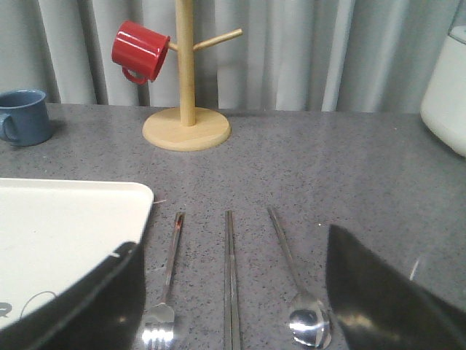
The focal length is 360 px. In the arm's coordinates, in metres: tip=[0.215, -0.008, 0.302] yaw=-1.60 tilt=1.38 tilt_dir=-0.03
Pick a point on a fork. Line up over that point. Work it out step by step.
Fork: pixel (157, 335)
Spot straight below the gripper: below the picture
Gap right in the picture ≈ -0.070 m
Gap up in the picture ≈ 0.101 m
Picture right, in the arm's axes = (cos(yaw), sin(yaw)) = (cos(-1.60), sin(-1.60)) = (-0.029, -1.000)
Picture up, in the arm's axes = (-sin(yaw), cos(yaw)) = (1.000, -0.029)
Move = gap right × picture right + gap up × picture up = -0.070 × (-0.029, -1.000) + 0.101 × (1.000, -0.029) = (0.103, 0.067) m
New position = tip + move = (0.215, -0.008) + (0.103, 0.067) = (0.318, 0.059) m
Distance to move = √(0.103² + 0.067²) = 0.123 m
Lined up already (within 0.02 m)? 0.123 ≥ 0.02, so no
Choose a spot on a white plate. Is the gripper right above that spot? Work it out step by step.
White plate: pixel (62, 226)
Spot straight below the gripper: below the picture
Gap right in the picture ≈ -0.198 m
Gap up in the picture ≈ 0.229 m
Picture right, in the arm's axes = (cos(yaw), sin(yaw)) = (cos(-1.60), sin(-1.60)) = (-0.029, -1.000)
Picture up, in the arm's axes = (-sin(yaw), cos(yaw)) = (1.000, -0.029)
Move = gap right × picture right + gap up × picture up = -0.198 × (-0.029, -1.000) + 0.229 × (1.000, -0.029) = (0.235, 0.191) m
New position = tip + move = (0.215, -0.008) + (0.235, 0.191) = (0.450, 0.183) m
Distance to move = √(0.235² + 0.191²) = 0.303 m
Lined up (within 0.02 m)? 0.303 ≥ 0.02, so no
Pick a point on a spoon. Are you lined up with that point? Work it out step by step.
Spoon: pixel (309, 321)
Spot straight below the gripper: below the picture
Gap right in the picture ≈ 0.060 m
Gap up in the picture ≈ 0.118 m
Picture right, in the arm's axes = (cos(yaw), sin(yaw)) = (cos(-1.60), sin(-1.60)) = (-0.029, -1.000)
Picture up, in the arm's axes = (-sin(yaw), cos(yaw)) = (1.000, -0.029)
Move = gap right × picture right + gap up × picture up = 0.060 × (-0.029, -1.000) + 0.118 × (1.000, -0.029) = (0.116, -0.063) m
New position = tip + move = (0.215, -0.008) + (0.116, -0.063) = (0.331, -0.071) m
Distance to move = √(0.116² + (-0.063)²) = 0.132 m
Lined up (within 0.02 m)? 0.132 ≥ 0.02, so no
